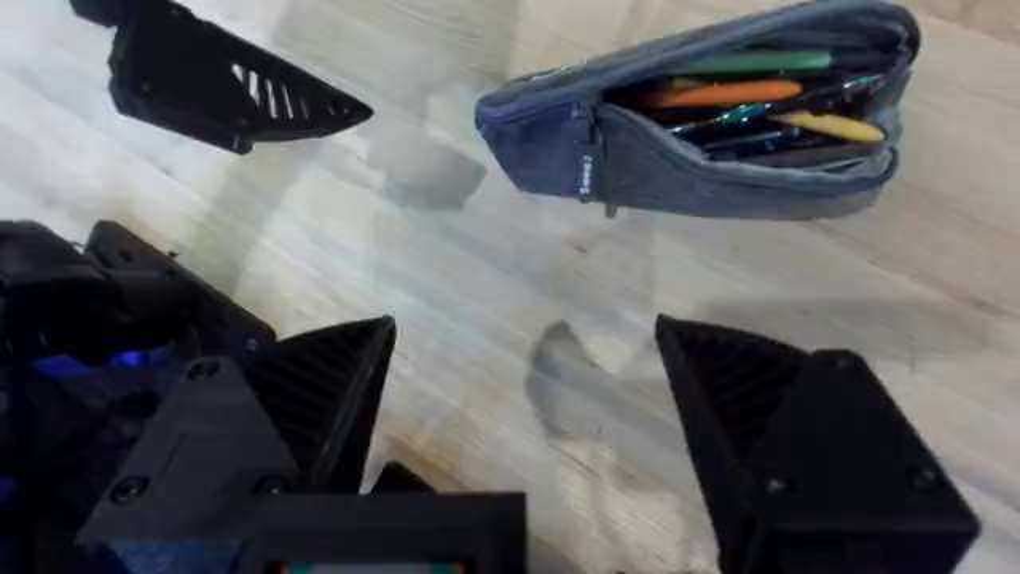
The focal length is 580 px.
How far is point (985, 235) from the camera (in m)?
0.32
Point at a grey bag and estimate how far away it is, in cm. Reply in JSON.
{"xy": [579, 149], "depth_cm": 32.6}
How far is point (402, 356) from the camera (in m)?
0.42
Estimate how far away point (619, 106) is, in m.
0.31
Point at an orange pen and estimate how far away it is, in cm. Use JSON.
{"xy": [762, 90], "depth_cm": 30.6}
